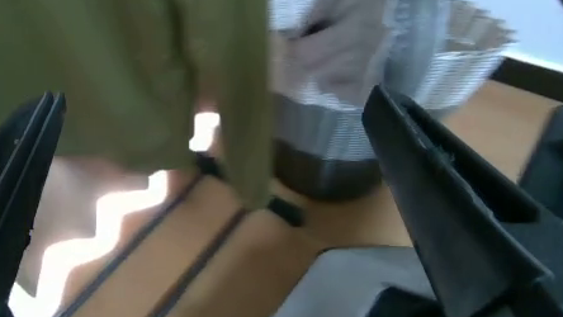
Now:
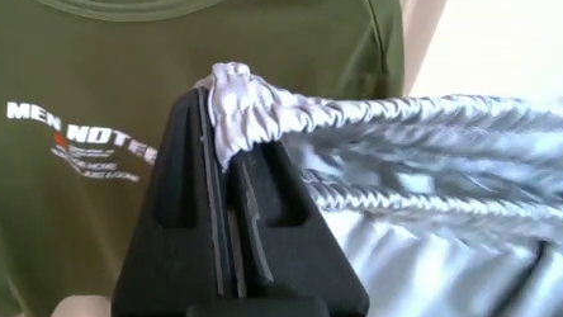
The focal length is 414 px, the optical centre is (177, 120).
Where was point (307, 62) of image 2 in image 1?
out of view
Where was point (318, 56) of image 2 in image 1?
out of view
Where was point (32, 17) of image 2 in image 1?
out of view
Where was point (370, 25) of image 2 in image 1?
out of view
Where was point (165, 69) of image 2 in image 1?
out of view
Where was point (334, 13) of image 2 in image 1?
out of view
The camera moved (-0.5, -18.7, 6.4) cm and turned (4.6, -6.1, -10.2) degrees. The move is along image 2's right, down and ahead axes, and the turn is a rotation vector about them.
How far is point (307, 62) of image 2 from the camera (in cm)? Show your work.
Match in image 1: out of view, so can't triangulate
Depth by eye ~ 26.4 cm
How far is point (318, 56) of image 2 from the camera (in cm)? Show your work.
Match in image 1: out of view, so can't triangulate
Depth by eye ~ 26.0 cm
